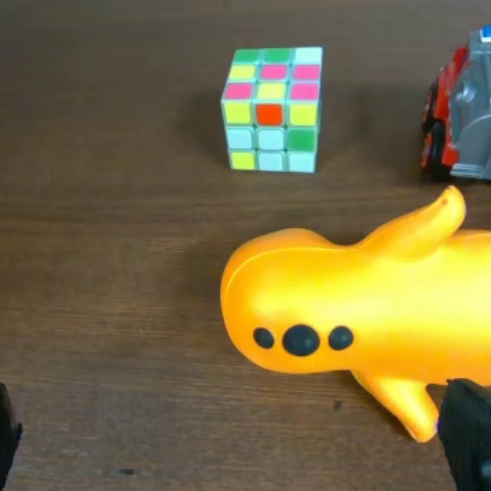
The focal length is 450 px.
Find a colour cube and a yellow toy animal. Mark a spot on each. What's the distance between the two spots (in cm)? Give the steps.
Colour cube: pixel (275, 74), depth ≈ 26.8 cm
Yellow toy animal: pixel (421, 307), depth ≈ 16.6 cm
Offset in the image plane ≈ 13.4 cm
Depth offset = 26.8 − 16.6 = 10.2 cm
Straight-line distance = √(offset in the image plane² + depth offset²) = √(13.4² + 10.2²) = 16.8 cm
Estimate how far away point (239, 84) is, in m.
0.267
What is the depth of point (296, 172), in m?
0.296
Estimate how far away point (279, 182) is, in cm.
29.3
